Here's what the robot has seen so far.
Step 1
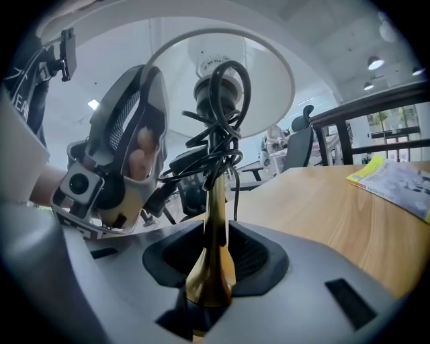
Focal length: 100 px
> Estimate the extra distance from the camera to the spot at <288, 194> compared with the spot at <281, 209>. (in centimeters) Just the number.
5.4
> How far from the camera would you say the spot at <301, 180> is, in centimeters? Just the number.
33.2
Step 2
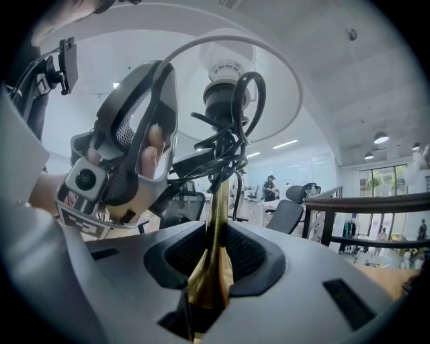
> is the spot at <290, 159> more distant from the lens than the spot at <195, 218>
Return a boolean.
true
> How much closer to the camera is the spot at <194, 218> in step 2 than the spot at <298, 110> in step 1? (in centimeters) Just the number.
261.6
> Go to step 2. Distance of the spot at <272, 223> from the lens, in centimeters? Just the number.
84.5
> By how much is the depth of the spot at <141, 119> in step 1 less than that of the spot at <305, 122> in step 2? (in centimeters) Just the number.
293.6
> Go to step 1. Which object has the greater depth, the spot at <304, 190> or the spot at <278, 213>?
spot at <304, 190>
